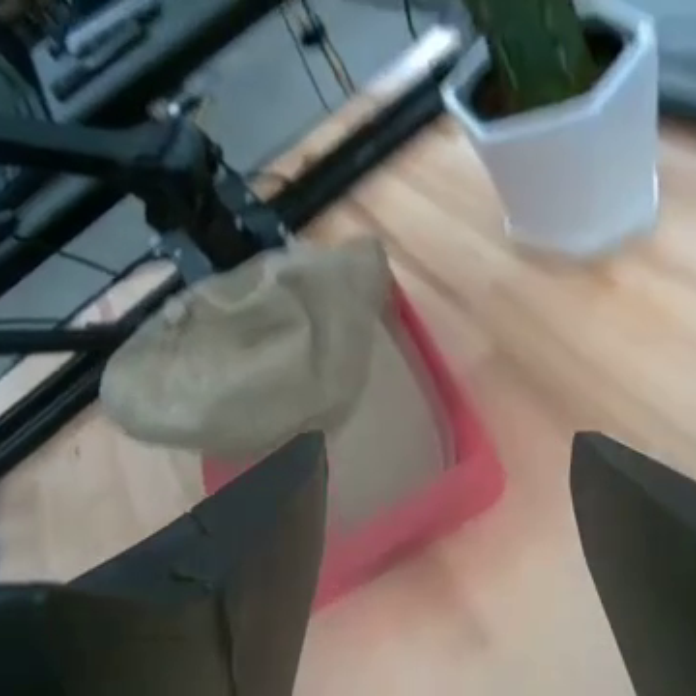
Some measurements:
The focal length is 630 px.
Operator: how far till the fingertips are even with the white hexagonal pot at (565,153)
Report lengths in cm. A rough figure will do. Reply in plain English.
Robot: Something like 34 cm.
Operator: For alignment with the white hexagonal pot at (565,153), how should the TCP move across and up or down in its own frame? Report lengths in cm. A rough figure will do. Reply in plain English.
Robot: Go 10 cm right and 3 cm up.
